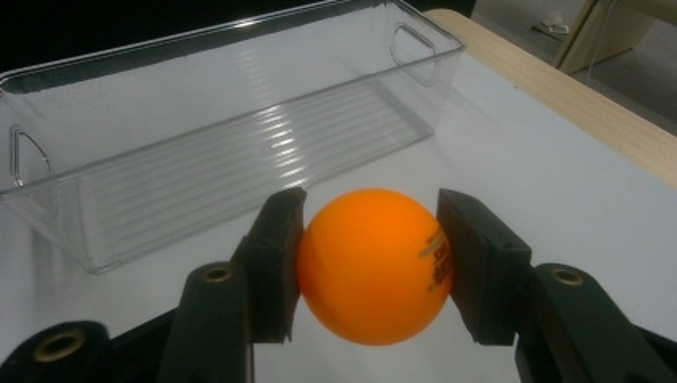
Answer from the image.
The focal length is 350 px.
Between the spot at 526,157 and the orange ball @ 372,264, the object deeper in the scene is the spot at 526,157.
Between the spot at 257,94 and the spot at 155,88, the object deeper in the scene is the spot at 257,94.
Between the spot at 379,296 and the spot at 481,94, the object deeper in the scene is the spot at 481,94.
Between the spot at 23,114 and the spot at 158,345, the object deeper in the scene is the spot at 23,114.
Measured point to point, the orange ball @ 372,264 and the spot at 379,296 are 7mm apart.
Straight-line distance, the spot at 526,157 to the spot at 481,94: 78mm.
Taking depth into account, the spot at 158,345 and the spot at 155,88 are 219mm apart.
